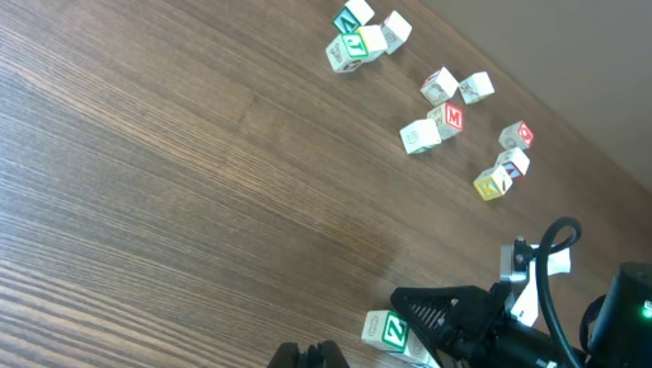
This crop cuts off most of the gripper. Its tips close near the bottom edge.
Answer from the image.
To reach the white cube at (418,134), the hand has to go right.
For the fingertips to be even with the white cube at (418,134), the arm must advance 38 cm.
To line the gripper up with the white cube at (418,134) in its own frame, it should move 12 cm to the right and 5 cm down.
